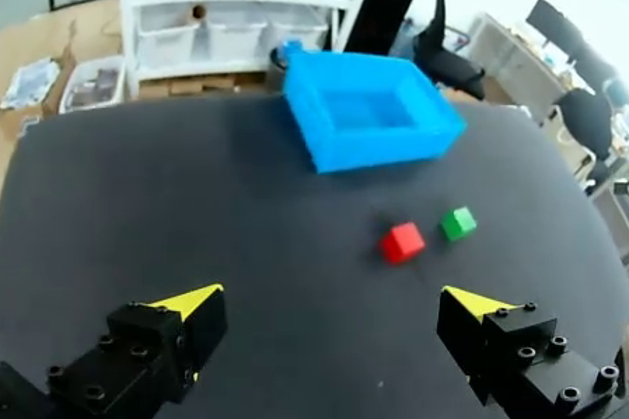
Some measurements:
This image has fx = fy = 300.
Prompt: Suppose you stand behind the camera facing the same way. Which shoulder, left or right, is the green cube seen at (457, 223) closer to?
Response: Right

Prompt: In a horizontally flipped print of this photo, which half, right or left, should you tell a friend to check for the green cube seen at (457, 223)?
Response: Left

